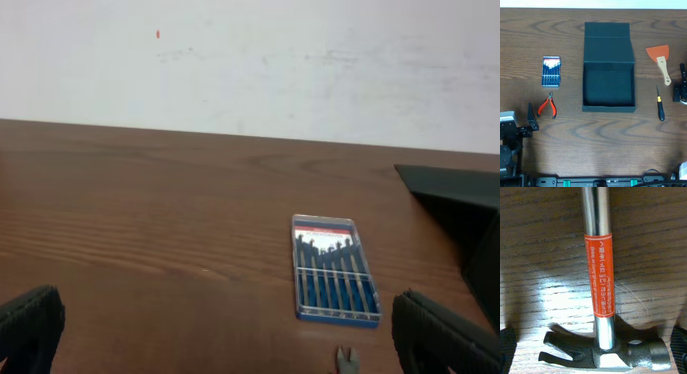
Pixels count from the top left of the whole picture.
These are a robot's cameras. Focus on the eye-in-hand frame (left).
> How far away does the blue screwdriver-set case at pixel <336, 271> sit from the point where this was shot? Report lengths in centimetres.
31.8 centimeters
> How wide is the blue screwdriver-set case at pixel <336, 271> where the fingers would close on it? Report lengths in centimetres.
7.1 centimeters
